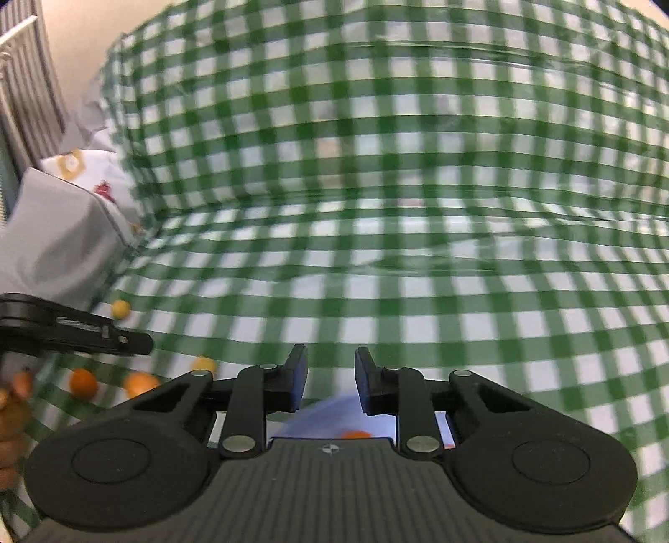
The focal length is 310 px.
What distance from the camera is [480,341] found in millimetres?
281

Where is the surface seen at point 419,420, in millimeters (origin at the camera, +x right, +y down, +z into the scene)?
(21, 34, 67)

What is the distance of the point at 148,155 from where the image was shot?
46.8 centimetres

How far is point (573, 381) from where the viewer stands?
22.7 cm

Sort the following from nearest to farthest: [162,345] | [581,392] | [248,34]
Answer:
1. [581,392]
2. [162,345]
3. [248,34]

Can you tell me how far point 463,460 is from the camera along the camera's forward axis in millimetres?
49

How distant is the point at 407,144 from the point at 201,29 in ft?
1.31

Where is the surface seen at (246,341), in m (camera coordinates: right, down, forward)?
(-0.094, 0.066, 0.328)

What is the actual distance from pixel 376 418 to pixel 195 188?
47.9cm

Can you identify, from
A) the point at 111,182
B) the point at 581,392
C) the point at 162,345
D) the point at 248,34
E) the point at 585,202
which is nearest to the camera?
the point at 581,392

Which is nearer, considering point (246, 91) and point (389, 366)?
point (389, 366)

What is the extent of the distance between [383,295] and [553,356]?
200mm

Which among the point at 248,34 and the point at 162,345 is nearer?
the point at 162,345

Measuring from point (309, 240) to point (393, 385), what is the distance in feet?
1.14

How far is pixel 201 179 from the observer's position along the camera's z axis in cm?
49.7

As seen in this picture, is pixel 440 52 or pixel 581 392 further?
pixel 440 52

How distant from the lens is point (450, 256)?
36.3cm

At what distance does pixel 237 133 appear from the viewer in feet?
1.47

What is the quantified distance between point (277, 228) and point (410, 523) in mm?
447

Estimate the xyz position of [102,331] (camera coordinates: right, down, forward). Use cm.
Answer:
(-16.1, 3.6, 17.3)

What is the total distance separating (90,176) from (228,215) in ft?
0.97

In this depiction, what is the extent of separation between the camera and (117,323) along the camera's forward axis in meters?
0.36

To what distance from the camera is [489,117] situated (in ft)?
1.24
